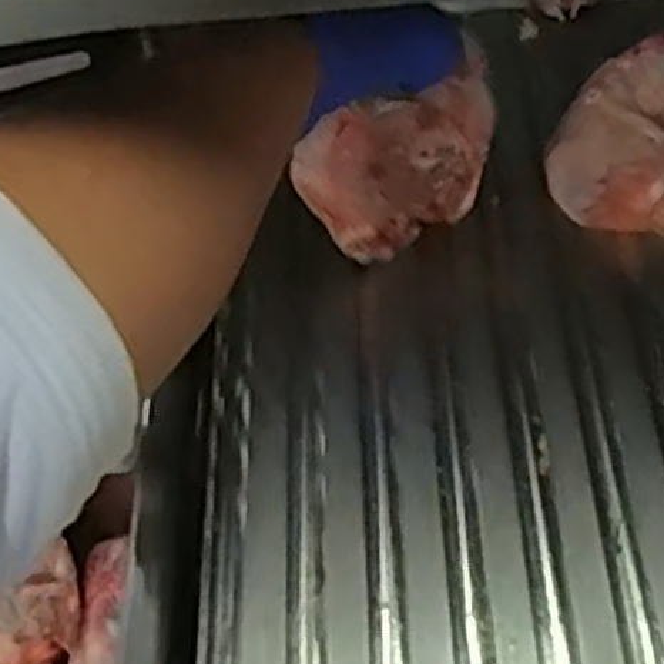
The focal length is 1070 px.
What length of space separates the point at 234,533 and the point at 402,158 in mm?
218

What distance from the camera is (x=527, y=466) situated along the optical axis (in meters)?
0.566

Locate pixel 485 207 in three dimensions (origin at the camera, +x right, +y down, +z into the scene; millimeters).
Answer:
(92, -75, 632)

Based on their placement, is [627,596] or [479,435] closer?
[627,596]

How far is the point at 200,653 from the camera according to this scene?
1.757ft

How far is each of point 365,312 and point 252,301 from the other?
0.219 ft

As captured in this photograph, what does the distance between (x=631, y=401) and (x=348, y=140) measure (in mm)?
210

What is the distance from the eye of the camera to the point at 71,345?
1.001ft

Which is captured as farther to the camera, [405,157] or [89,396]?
[405,157]

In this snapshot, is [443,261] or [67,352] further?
[443,261]

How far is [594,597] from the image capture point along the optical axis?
523mm

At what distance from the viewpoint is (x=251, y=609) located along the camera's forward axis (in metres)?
0.545

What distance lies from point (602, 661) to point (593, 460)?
104mm

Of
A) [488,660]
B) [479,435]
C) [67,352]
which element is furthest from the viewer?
[479,435]

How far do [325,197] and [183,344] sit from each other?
0.220m

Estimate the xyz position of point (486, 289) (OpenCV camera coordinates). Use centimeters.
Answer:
(9.1, -2.5, 62.4)

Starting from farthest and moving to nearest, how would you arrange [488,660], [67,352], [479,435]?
[479,435]
[488,660]
[67,352]

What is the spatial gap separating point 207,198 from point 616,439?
0.301 meters

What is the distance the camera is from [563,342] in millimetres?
600

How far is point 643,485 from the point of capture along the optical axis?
0.553m

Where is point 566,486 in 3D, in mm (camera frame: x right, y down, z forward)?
(123, 81, 557)

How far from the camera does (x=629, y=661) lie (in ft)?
1.654

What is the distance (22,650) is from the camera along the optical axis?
1178mm
